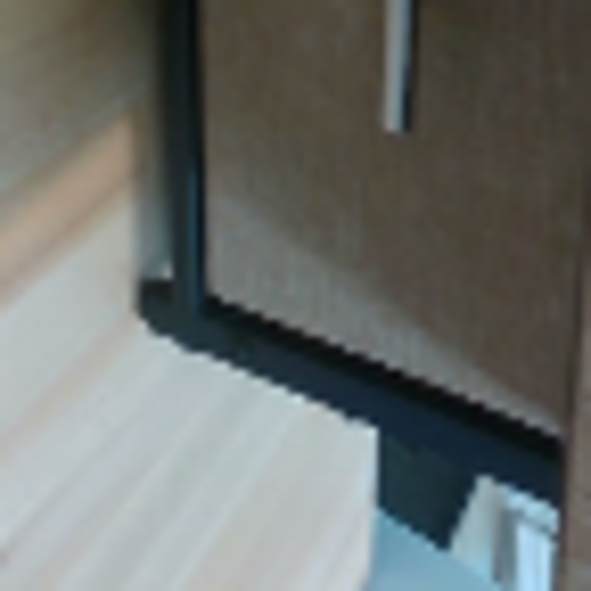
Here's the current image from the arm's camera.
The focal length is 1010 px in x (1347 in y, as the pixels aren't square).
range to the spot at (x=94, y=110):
42.5 centimetres
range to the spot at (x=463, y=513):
111.2 centimetres
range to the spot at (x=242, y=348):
44.9 centimetres
